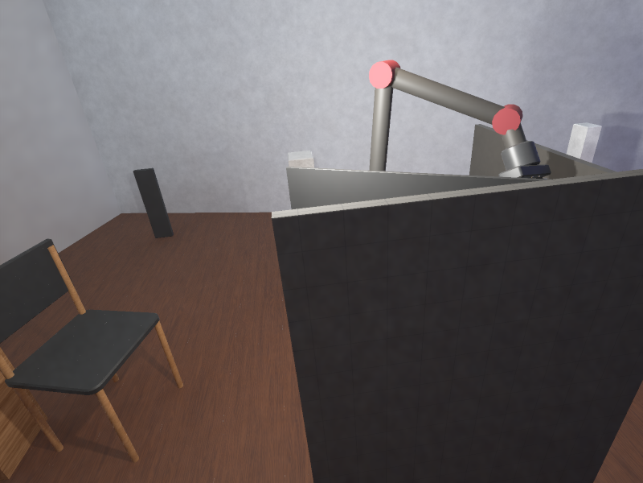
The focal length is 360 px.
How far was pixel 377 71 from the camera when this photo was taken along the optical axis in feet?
2.784

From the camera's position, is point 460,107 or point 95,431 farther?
point 95,431

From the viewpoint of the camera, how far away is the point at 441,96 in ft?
2.769

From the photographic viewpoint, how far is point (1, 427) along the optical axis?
149.1 cm

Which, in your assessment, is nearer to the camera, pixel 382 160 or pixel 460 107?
pixel 460 107

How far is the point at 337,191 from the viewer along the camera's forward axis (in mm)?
830

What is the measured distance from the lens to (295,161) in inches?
85.44

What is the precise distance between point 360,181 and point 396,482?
0.630 meters

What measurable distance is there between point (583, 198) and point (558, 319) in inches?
8.09

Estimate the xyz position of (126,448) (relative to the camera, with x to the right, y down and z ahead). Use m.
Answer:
(-0.800, 0.849, 1.477)

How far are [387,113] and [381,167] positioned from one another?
0.137m

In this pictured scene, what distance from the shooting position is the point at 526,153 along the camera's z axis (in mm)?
807

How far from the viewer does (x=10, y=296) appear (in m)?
1.389

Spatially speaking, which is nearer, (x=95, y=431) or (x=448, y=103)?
(x=448, y=103)

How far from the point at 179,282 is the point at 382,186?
2.337 m

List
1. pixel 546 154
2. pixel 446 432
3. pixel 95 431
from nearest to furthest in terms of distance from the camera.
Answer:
pixel 446 432 → pixel 546 154 → pixel 95 431

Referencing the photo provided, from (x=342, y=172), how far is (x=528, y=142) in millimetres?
423

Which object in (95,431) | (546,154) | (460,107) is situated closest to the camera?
(460,107)

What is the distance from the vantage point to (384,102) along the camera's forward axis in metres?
0.885

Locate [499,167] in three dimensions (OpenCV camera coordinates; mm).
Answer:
(573, -239, 1158)

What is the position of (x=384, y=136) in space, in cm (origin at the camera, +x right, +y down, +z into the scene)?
(16.3, -27.1, 92.9)

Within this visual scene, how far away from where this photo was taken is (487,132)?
1.204 metres

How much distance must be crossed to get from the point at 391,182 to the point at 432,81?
28.4 centimetres
